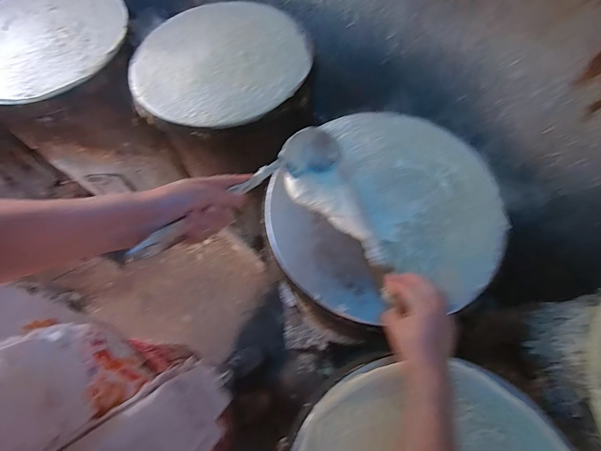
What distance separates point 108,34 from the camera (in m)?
0.692

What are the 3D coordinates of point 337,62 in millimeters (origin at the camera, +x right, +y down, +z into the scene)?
(102, -453, 896)

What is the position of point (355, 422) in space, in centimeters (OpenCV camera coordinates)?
(6.8, 24.6, 40.2)

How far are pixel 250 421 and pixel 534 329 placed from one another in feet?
3.032

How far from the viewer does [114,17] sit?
71.0 centimetres

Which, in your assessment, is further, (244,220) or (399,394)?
(244,220)

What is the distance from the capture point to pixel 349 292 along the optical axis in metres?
0.472

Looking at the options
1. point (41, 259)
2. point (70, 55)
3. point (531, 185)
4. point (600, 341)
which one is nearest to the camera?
point (41, 259)

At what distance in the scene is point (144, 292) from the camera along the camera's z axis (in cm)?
133.0

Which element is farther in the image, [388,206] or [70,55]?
[70,55]

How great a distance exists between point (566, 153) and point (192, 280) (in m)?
1.274

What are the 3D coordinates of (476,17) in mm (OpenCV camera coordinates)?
(357, -424, 656)

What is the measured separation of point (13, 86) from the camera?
65.2 centimetres

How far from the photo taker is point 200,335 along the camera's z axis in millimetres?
1241

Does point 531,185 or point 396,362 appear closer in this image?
point 396,362

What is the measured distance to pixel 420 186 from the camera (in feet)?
1.731

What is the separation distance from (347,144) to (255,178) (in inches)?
8.10

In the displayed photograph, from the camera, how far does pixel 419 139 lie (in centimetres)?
56.3

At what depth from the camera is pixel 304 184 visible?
1.705 ft

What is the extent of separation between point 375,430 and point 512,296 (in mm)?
786

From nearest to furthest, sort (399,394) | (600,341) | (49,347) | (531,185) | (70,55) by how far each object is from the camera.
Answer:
1. (49,347)
2. (399,394)
3. (600,341)
4. (70,55)
5. (531,185)

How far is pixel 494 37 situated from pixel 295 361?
43.42 inches

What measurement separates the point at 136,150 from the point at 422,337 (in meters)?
0.806
